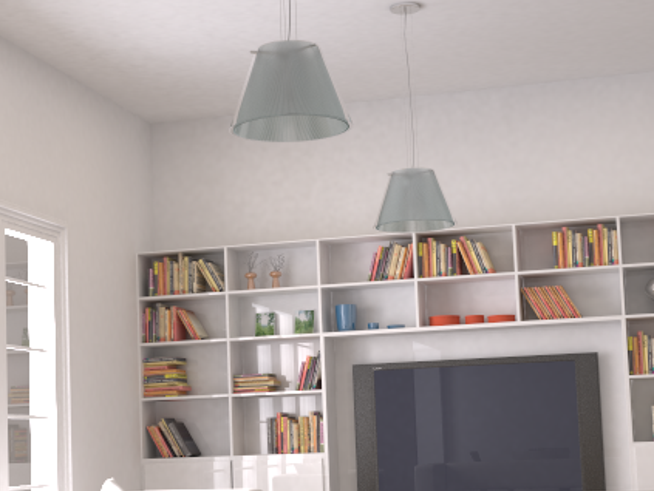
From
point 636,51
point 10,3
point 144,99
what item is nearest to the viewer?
point 10,3

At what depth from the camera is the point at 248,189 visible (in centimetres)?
999

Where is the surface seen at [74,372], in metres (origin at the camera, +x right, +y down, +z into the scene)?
(-1.59, 0.80, 8.57)

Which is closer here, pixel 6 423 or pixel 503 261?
pixel 6 423

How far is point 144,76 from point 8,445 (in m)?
2.62

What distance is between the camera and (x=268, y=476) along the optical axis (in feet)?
30.4

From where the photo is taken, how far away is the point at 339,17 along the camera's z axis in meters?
7.90

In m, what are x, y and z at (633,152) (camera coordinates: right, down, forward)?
(2.06, -0.63, 9.35)

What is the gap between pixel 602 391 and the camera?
29.9ft

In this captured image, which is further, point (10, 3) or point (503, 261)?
point (503, 261)

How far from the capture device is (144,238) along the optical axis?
9920mm

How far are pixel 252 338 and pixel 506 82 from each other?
2479 millimetres

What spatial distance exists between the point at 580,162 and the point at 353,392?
7.27 feet

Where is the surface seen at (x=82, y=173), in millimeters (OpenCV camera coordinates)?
(-1597, -468, 8932)

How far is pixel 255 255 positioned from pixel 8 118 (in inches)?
95.6

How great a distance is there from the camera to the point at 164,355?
32.4ft

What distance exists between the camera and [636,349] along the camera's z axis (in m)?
8.86

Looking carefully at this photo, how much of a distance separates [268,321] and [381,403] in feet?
3.33

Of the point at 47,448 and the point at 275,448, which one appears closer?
the point at 47,448

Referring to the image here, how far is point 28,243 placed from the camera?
8.20 m

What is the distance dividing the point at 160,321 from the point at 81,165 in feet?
4.51

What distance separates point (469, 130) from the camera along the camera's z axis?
9.65 metres

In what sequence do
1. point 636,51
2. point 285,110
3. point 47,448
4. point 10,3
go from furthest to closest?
point 636,51 → point 47,448 → point 10,3 → point 285,110
